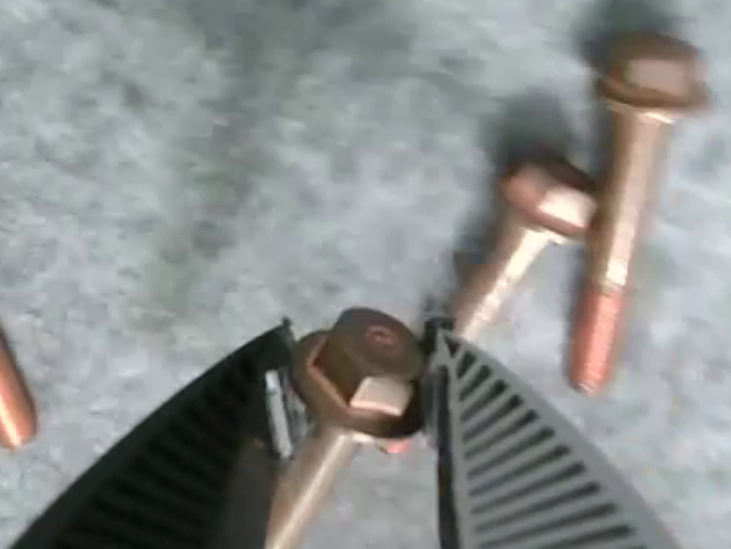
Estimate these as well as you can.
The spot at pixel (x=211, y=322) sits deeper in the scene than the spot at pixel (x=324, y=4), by 3.1 centimetres.
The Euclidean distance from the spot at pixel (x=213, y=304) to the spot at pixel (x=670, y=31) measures 10.4 centimetres.
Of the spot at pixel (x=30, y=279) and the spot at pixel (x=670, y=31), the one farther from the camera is the spot at pixel (x=30, y=279).
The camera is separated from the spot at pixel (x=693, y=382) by 18.1 centimetres.
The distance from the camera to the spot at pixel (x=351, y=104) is 15.3 centimetres.
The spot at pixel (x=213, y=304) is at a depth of 17.4 centimetres.
